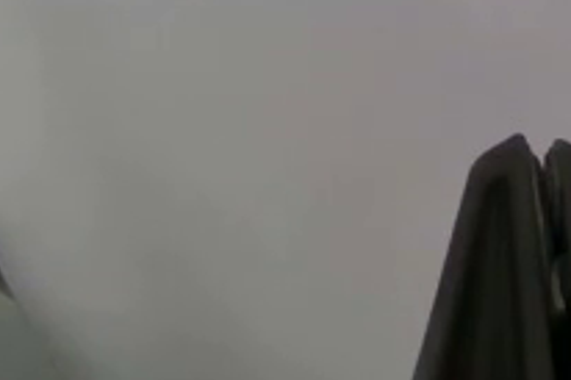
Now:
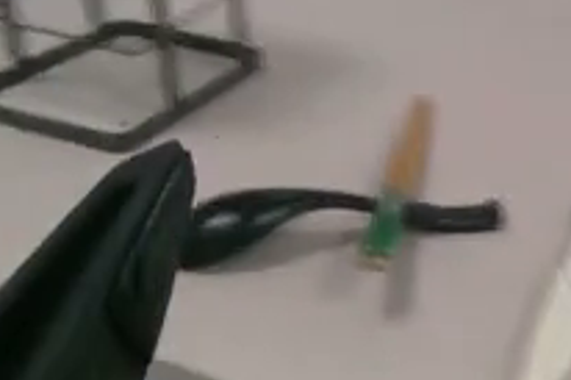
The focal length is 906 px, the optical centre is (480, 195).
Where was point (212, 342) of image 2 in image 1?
out of view
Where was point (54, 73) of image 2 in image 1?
out of view
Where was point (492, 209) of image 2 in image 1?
out of view
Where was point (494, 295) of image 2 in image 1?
out of view
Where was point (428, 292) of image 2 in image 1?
out of view
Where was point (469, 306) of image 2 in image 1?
out of view
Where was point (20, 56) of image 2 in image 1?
out of view
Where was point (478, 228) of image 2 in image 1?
out of view
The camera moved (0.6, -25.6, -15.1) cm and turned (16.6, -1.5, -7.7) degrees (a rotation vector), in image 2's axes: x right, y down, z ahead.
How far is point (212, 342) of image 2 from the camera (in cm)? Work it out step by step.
Same point in image 1: out of view, so can't triangulate
Depth ~ 37.7 cm
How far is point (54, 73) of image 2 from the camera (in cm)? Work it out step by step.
Same point in image 1: out of view, so can't triangulate
Depth ~ 53.9 cm
